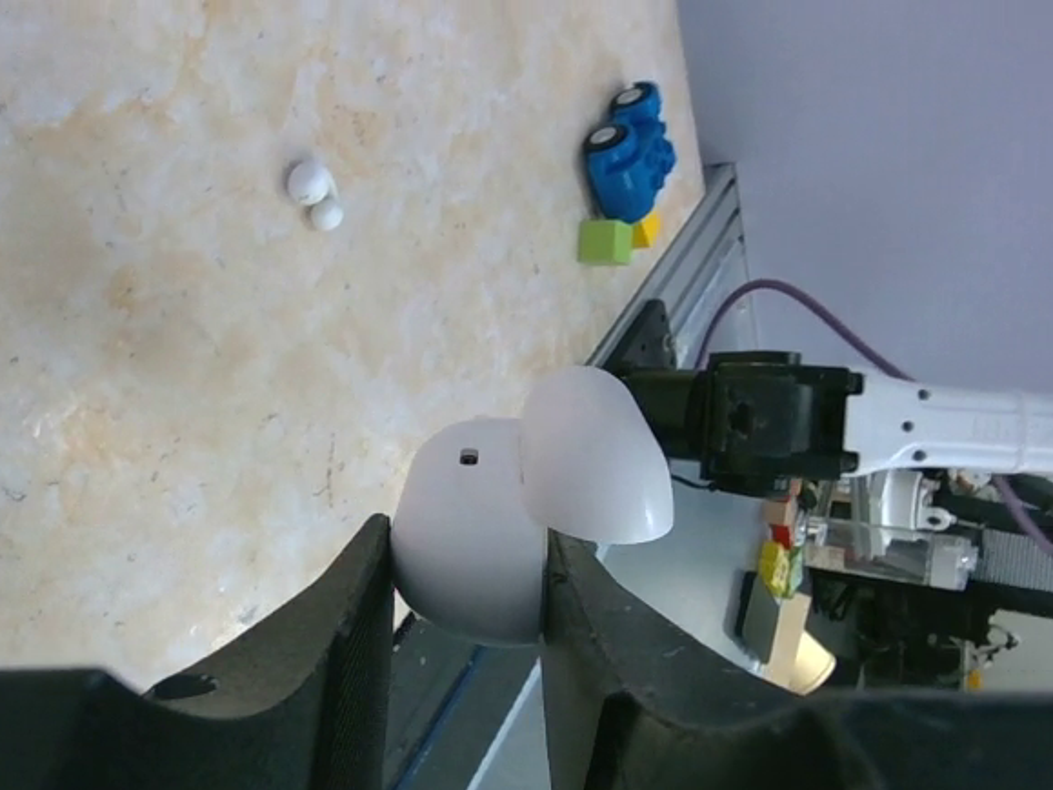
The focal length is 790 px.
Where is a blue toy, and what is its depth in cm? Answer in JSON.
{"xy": [630, 155], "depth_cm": 49.0}
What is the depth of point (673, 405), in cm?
50.3
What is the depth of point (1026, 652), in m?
4.761
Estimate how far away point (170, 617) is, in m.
0.283
